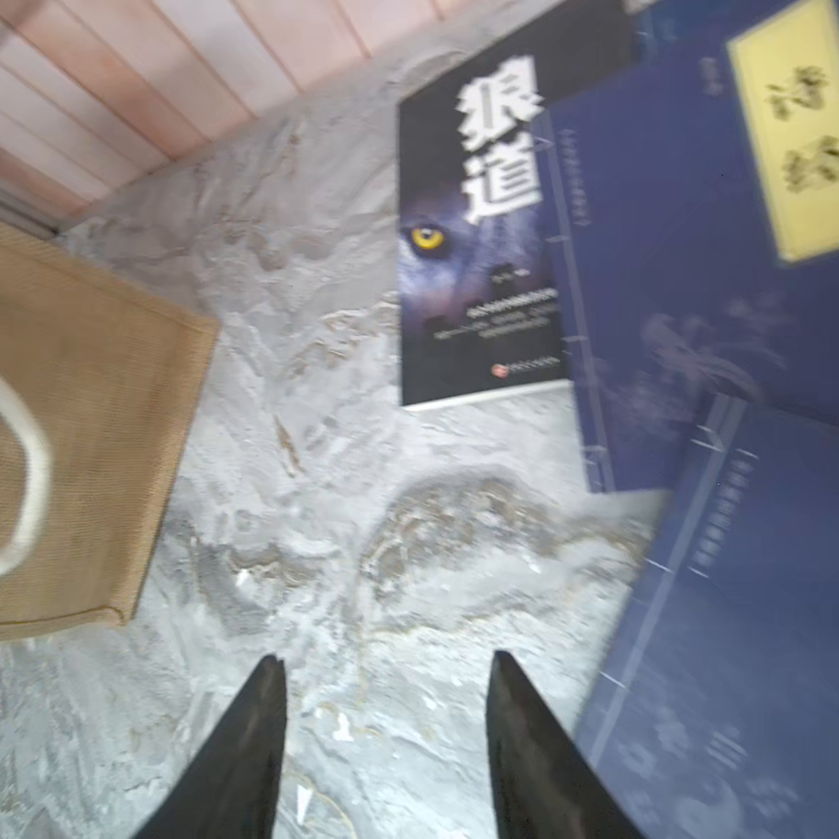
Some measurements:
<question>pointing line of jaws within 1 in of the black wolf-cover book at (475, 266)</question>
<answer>no</answer>
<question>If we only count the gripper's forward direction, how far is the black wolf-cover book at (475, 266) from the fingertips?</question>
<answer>0.223 m along the approach axis.</answer>
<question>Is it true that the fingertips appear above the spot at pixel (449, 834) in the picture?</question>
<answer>Yes.</answer>
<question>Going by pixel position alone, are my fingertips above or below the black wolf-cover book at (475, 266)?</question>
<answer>In the picture, the fingertips are below the black wolf-cover book at (475, 266).</answer>
